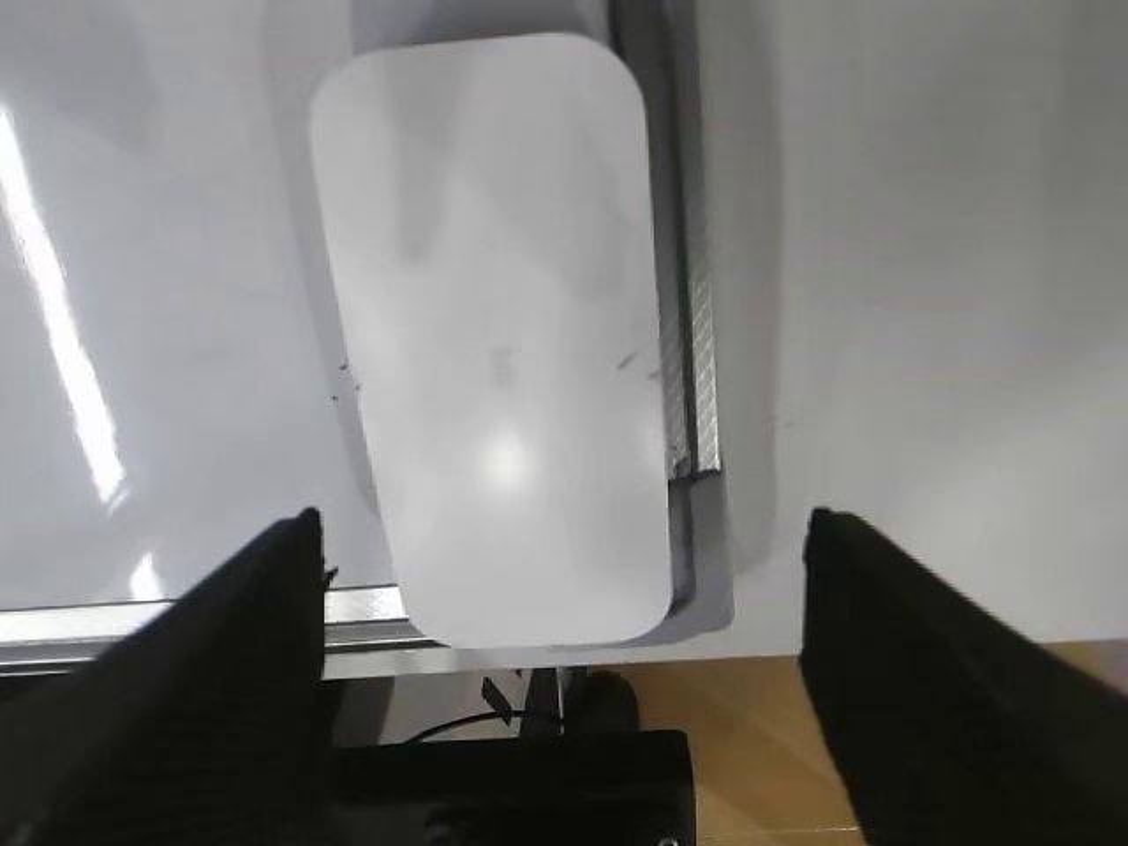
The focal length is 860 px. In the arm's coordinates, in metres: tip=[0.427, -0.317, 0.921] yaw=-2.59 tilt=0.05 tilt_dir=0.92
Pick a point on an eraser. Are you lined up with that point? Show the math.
Eraser: at (496, 337)
Going straight down, the gripper lands at: (568, 395)
Offset right in the picture ~ -0.014 m
Offset up in the picture ~ 0.012 m
Picture right, in the arm's axes = (cos(yaw), sin(yaw)) = (cos(-2.59), sin(-2.59)) = (-0.852, -0.524)
Picture up, in the arm's axes = (-sin(yaw), cos(yaw)) = (0.524, -0.852)
Move = offset right * picture right + offset up * picture up = -0.014 * (-0.852, -0.524) + 0.012 * (0.524, -0.852) = (0.018, -0.003) m
New position = tip + move = (0.427, -0.317) + (0.018, -0.003) = (0.445, -0.320) m
Distance to move = sqrt(0.018**2 + (-0.003)**2) = 0.018 m
Lined up (within 0.02 m)? 0.018 < 0.02, so yes
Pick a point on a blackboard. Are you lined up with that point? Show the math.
Blackboard: at (161, 265)
Going straight down, the gripper lands at: (568, 395)
Offset right in the picture ~ -0.093 m
Offset up in the picture ~ 0.014 m
Picture right, in the arm's axes = (cos(yaw), sin(yaw)) = (cos(-2.59), sin(-2.59)) = (-0.852, -0.524)
Picture up, in the arm's axes = (-sin(yaw), cos(yaw)) = (0.524, -0.852)
Move = offset right * picture right + offset up * picture up = -0.093 * (-0.852, -0.524) + 0.014 * (0.524, -0.852) = (0.087, 0.037) m
New position = tip + move = (0.427, -0.317) + (0.087, 0.037) = (0.514, -0.280) m
Distance to move = sqrt(0.087**2 + 0.037**2) = 0.095 m
Lined up (within 0.02 m)? 0.095 >= 0.02, so no
